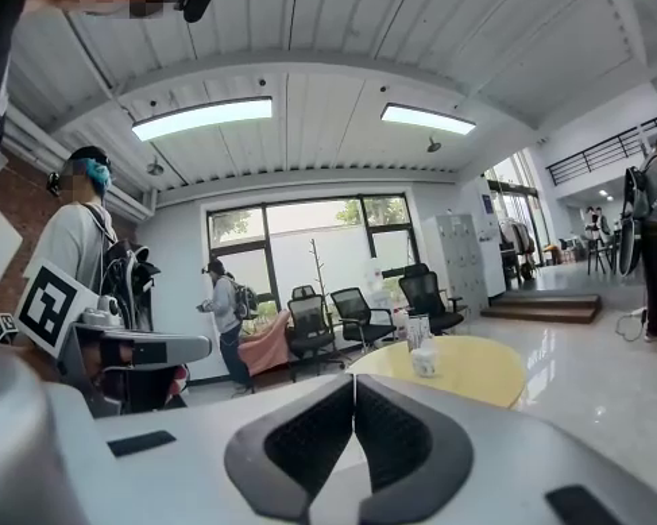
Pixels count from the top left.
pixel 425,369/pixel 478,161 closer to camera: pixel 425,369
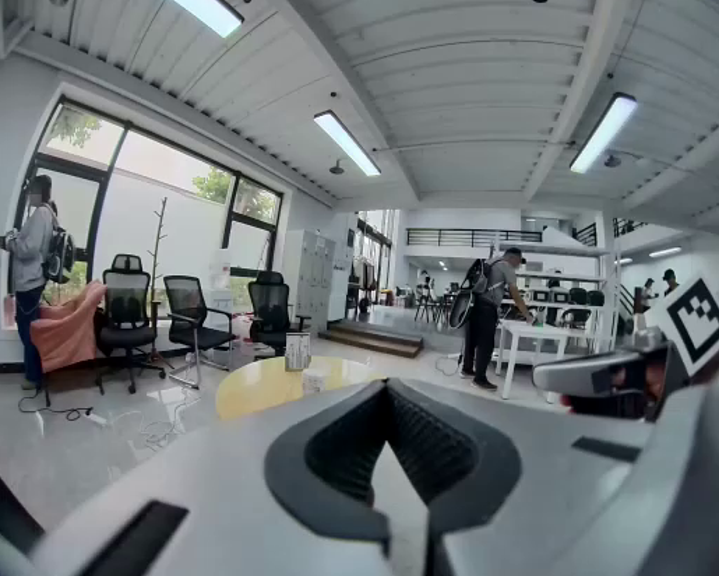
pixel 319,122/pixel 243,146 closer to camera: pixel 319,122
